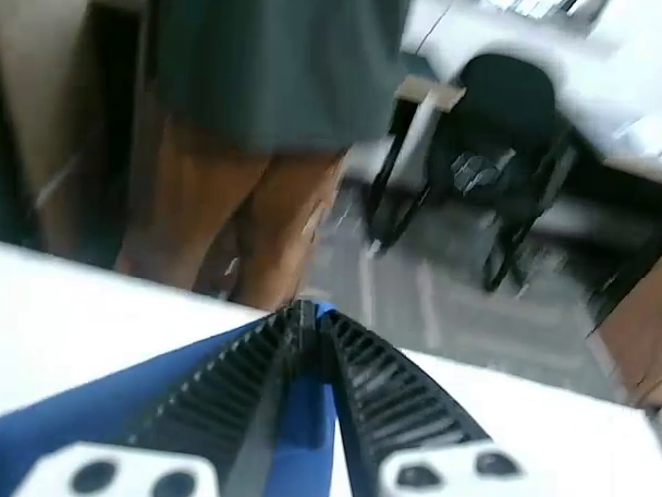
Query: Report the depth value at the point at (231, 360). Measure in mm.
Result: approx. 106 mm
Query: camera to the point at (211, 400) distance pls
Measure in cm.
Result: approx. 9 cm
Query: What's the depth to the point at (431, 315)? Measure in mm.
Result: approx. 1744 mm
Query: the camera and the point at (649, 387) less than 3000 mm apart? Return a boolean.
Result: true
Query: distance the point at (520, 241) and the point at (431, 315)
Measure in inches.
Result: approx. 20 in
